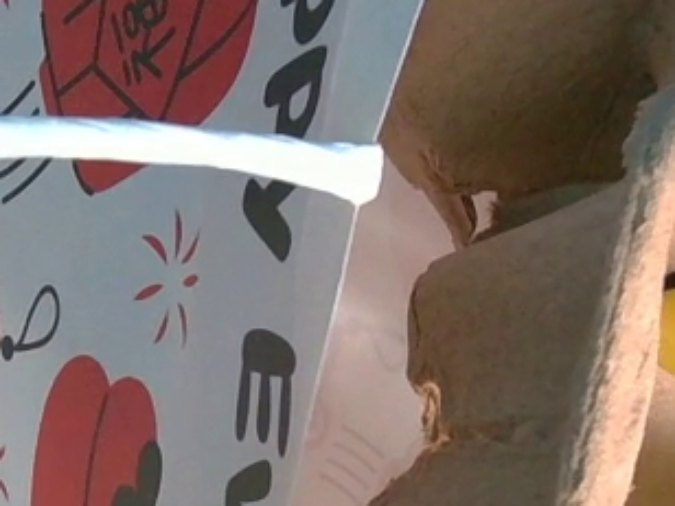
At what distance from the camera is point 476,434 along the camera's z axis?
0.350ft

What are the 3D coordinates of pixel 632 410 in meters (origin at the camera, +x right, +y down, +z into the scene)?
(0.030, 0.017, 0.091)

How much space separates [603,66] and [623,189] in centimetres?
4.7

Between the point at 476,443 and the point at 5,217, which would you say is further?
the point at 5,217

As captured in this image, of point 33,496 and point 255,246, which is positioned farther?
point 33,496

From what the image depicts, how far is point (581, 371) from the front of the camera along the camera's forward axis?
94mm

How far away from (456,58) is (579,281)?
0.053 meters

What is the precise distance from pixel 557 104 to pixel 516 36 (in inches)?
0.53

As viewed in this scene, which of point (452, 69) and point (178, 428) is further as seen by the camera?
point (452, 69)

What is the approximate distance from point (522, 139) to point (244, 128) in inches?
2.37

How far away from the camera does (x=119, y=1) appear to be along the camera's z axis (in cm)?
12.3

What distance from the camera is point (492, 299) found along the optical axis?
0.364 ft

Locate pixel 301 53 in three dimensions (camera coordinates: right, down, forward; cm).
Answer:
(-0.4, -2.2, 9.7)

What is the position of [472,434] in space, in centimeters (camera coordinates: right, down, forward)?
(1.7, 2.3, 10.7)

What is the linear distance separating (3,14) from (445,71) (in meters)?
0.075

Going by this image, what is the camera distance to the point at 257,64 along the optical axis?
0.102 metres

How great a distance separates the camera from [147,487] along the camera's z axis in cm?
11.5

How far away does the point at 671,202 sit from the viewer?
9.6 centimetres

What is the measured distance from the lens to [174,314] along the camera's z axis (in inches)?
4.40

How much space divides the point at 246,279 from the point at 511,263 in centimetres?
3.4

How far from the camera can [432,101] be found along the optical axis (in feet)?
0.469
